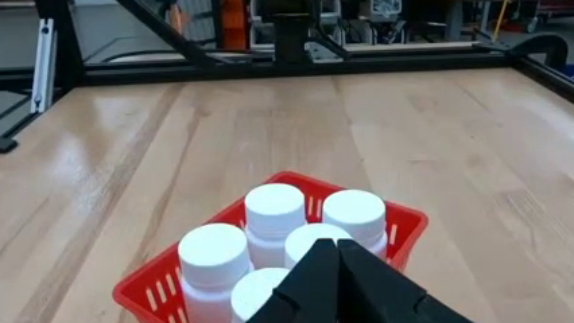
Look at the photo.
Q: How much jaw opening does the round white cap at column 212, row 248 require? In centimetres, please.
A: 3.4
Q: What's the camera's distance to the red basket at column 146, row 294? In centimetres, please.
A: 23.5
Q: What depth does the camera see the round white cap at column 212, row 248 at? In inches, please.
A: 8.8
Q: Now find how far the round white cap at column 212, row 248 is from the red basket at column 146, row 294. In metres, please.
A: 0.048
